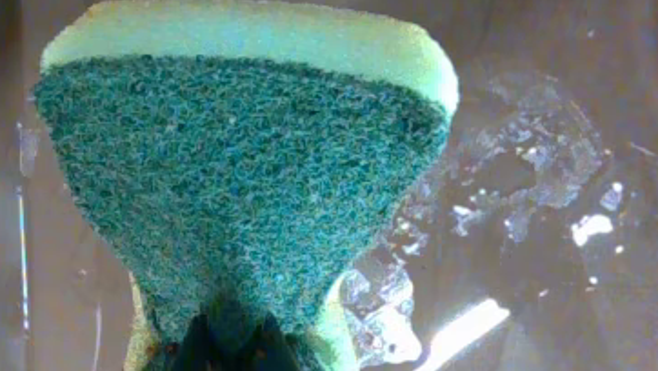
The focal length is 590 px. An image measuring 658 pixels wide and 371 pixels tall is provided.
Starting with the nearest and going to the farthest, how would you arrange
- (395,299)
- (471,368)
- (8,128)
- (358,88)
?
(358,88), (8,128), (395,299), (471,368)

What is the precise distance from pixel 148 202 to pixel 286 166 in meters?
0.021

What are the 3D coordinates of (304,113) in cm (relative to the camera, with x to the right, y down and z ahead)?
(-0.3, -0.9, 7.7)

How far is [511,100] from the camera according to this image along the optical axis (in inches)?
7.99

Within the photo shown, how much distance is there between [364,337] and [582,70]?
0.121 metres

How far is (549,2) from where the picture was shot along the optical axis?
0.627 feet

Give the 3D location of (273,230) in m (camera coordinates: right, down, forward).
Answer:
(-0.008, 0.006, 0.086)

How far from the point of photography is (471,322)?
240 mm

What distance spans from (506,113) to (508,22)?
0.030 m

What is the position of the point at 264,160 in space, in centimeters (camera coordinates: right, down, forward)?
(-0.9, -0.3, 7.9)

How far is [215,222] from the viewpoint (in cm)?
8.4

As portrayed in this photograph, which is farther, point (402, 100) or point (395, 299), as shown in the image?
point (395, 299)

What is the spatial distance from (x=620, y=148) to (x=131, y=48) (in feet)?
0.633

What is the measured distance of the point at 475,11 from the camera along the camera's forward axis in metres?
0.187

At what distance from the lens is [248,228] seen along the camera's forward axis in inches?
3.35

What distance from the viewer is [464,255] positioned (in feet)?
0.742

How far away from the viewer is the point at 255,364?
7.7 centimetres

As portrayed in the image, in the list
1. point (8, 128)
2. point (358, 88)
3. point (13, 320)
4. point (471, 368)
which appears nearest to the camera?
point (358, 88)

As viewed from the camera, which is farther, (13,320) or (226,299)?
(13,320)

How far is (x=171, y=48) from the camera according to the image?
72 mm

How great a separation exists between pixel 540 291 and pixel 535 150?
0.194 ft

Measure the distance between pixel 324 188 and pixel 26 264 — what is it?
151 millimetres

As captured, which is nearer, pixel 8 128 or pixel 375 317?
pixel 8 128
